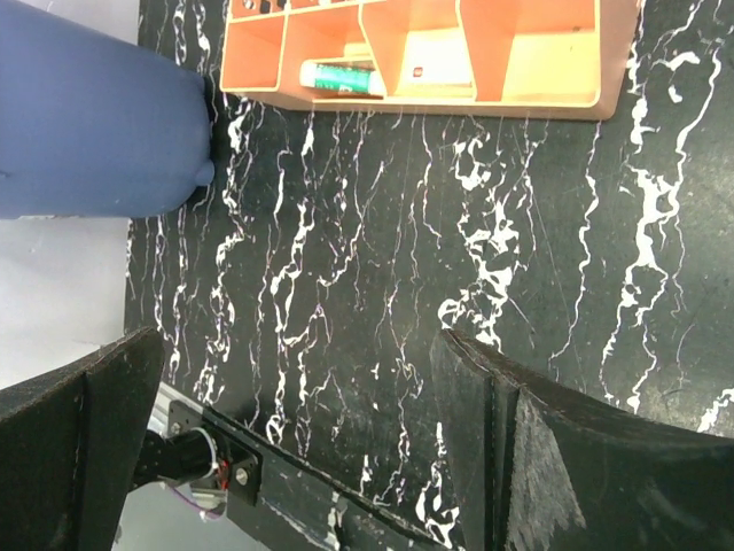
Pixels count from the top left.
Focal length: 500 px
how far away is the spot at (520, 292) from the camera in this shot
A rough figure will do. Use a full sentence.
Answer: The camera is separated from the spot at (520, 292) by 0.39 metres.
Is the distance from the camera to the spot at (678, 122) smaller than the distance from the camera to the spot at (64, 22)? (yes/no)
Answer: yes
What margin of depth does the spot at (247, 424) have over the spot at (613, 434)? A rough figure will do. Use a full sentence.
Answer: The depth gap between the spot at (613, 434) and the farther spot at (247, 424) is 0.53 metres.
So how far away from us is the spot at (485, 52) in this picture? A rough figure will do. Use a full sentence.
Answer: In camera coordinates, the spot at (485, 52) has a depth of 0.36 metres.
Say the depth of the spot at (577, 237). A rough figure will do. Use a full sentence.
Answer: The range from the camera to the spot at (577, 237) is 0.37 metres.
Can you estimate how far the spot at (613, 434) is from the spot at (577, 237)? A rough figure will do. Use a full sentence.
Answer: As the crow flies, the spot at (577, 237) to the spot at (613, 434) is 0.32 metres.
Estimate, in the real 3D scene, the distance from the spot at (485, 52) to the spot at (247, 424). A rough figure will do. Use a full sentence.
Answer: A string stretched from the spot at (485, 52) to the spot at (247, 424) would measure 0.48 metres.
